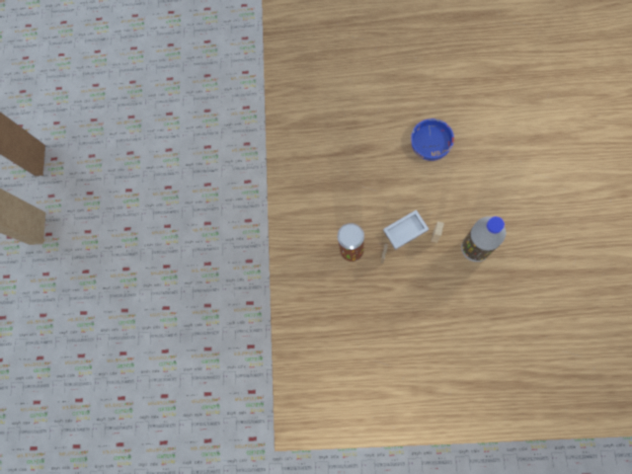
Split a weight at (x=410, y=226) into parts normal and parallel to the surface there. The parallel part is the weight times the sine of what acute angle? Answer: 1°.
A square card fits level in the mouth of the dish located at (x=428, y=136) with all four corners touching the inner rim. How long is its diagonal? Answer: 88 millimetres.
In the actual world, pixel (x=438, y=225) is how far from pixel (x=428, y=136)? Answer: 238 millimetres.
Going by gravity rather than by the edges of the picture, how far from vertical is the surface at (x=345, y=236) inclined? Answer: 88°.
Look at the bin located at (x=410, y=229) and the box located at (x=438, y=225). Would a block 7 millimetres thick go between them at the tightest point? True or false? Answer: True.
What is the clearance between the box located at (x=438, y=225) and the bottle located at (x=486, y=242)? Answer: 51 millimetres.
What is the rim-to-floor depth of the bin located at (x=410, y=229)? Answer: 12 millimetres.
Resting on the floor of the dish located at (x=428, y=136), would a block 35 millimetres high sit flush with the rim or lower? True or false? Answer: False.
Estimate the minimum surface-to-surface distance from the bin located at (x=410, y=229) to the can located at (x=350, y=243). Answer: 55 millimetres.
